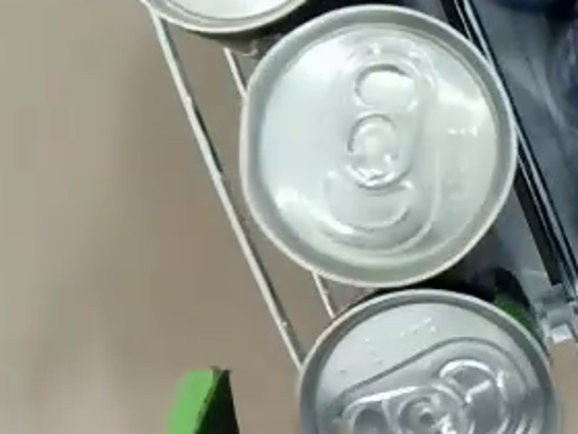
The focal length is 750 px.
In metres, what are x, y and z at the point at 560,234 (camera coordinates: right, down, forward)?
(0.092, 0.007, 0.242)

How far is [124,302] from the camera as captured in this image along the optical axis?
0.961 ft

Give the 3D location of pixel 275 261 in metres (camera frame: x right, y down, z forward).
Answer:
(-0.005, 0.016, 0.275)

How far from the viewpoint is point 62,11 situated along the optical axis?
28.7 centimetres

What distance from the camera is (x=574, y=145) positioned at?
0.236 m

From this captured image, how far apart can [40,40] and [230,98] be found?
0.088 meters

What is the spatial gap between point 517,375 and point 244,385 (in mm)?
166

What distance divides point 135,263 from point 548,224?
0.157 metres

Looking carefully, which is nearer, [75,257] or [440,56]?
[440,56]

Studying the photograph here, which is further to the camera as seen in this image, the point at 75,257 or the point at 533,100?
the point at 75,257

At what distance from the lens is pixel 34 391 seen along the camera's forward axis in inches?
12.21

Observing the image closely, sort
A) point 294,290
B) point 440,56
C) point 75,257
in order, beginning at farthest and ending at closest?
point 75,257, point 294,290, point 440,56

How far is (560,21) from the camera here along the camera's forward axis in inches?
8.88

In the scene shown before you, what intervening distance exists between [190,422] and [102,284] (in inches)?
6.91

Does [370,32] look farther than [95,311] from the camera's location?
No

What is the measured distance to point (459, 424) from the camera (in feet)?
0.450

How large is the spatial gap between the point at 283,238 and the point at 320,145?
19 mm

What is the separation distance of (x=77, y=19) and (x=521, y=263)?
0.195 metres

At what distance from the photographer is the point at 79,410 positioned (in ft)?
1.001

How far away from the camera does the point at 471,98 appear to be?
131 mm

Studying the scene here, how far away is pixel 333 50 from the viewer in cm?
13.7

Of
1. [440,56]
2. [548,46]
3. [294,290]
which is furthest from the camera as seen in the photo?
[294,290]

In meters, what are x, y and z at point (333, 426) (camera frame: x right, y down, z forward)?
(0.008, 0.042, 0.145)
